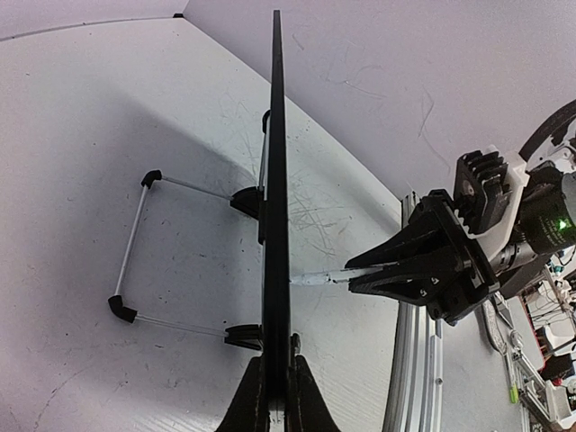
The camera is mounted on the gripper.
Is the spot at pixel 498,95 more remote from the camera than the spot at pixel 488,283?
Yes
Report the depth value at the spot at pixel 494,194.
142 millimetres
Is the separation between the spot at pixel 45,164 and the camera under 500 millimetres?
Yes
